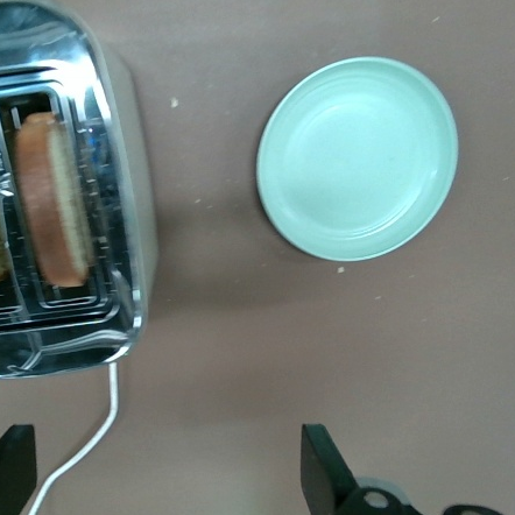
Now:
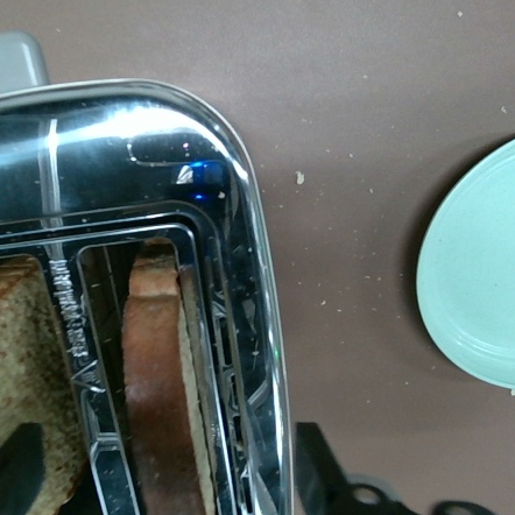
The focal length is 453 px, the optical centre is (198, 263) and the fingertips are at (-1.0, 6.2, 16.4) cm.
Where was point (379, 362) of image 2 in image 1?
[242, 249]
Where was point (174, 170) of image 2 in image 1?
[50, 48]
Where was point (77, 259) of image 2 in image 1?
out of view
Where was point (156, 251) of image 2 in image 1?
[43, 108]
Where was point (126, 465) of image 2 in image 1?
[30, 251]
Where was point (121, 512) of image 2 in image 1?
[28, 287]
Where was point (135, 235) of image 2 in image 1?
[27, 90]
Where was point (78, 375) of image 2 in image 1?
out of view
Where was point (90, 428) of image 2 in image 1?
[5, 223]
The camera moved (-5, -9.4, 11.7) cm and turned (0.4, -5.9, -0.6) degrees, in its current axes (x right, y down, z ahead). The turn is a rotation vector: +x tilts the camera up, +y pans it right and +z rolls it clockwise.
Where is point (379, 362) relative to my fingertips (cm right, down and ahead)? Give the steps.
Match in image 1: (242, 249)
Lens distortion: small
Corrected for the turn = (242, 249) rotated by (-0.4, 5.9, 0.6) degrees = (290, 253)
Parallax in y = 253 - 362 = -109 px
Pixels from centre = 253 - 263 = -10 px
Depth = (focal length · move down - pixels from centre · move ahead) / parallax = (453 · (-9.4) - (-10) · 11.7) / (-109) = (-4258.2 - (-117)) / (-109) = -4141.2 / (-109) = 38.0 cm
Right of the camera ≈ 15.3 cm
Down from the camera ≈ 8.4 cm
From the fingertips = (right, down, depth) - fingertips = (15.3, 8.4, 38.0) - (-1.0, 6.2, 16.4) = (16.3, 2.2, 21.6) cm
Between the fingers? no
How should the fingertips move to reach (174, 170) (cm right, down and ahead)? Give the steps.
Match in image 1: (50, 48)
Lens distortion: small
Corrected for the turn = (50, 48) rotated by (-0.4, 5.9, 0.6) degrees = (103, 56)
Parallax in y = 56 - 170 = -114 px
Pixels from centre = 56 - 263 = -207 px
Depth = (focal length · move down - pixels from centre · move ahead) / parallax = (453 · (-9.4) - (-207) · 11.7) / (-114) = (-4258.2 - (-2421.9)) / (-114) = -1836.3 / (-114) = 16.1 cm
Right of the camera = (x - centre x) · depth / focal length = (174 - 198) · 16.1 / 453 = -0.9 cm
Down from the camera = (y - centre y) · depth / focal length = (170 - 263) · 16.1 / 453 = -3.3 cm
From the fingertips = (right, down, depth) - fingertips = (-0.9, -3.3, 16.1) - (-1.0, 6.2, 16.4) = (0.1, -9.5, -0.3) cm
Between the fingers? no
